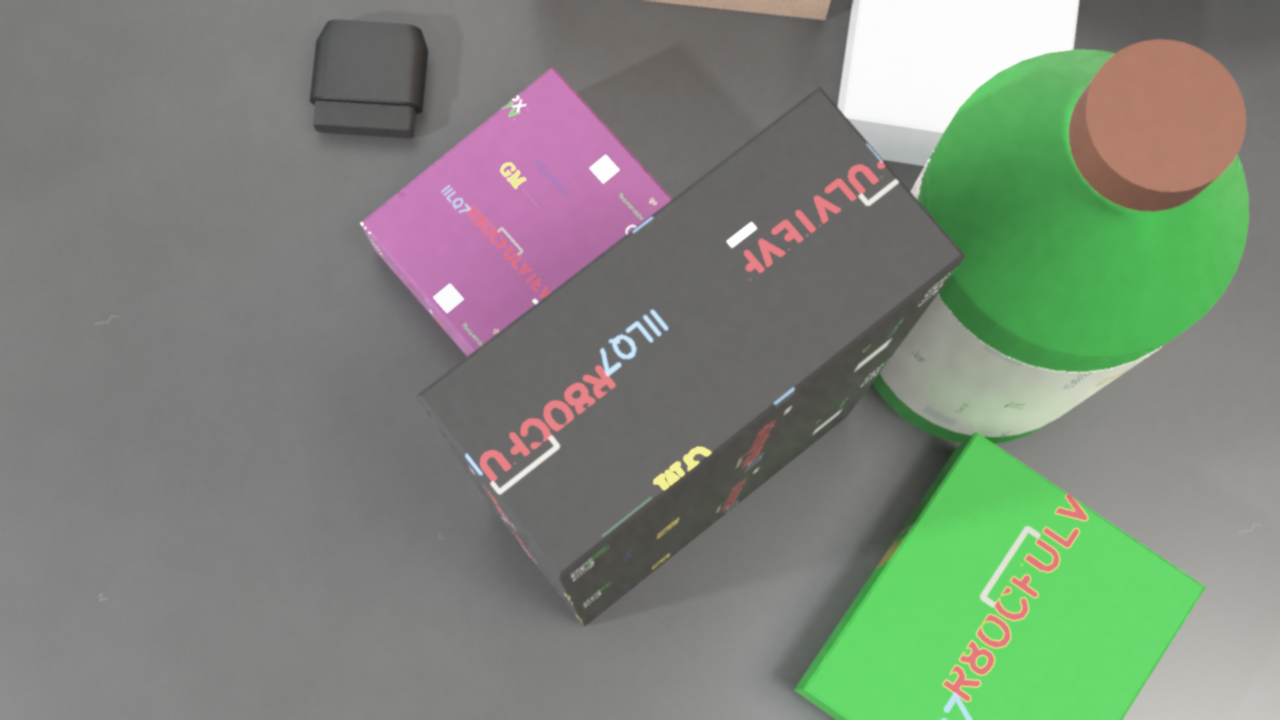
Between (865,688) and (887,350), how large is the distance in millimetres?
111

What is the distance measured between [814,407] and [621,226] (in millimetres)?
115

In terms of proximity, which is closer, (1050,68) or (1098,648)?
(1050,68)

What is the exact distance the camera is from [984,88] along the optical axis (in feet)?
1.243

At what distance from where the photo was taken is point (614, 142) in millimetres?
479

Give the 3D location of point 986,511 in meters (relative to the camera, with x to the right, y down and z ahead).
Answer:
(0.092, 0.040, 0.460)

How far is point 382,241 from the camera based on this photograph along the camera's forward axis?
0.473 meters

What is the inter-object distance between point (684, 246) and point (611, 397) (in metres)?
0.031

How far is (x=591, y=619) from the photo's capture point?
47.3 cm

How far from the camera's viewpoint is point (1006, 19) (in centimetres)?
48.5

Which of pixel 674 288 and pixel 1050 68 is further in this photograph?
pixel 1050 68

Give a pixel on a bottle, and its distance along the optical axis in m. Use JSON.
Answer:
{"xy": [1072, 233], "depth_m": 0.347}

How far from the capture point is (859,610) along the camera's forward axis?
17.91 inches

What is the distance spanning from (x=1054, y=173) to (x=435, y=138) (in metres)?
0.220

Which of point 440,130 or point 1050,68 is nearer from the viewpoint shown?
point 1050,68

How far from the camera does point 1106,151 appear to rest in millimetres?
321

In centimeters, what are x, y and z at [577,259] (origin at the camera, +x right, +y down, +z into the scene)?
(-1.7, -2.7, 47.2)

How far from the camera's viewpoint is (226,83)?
1.682ft
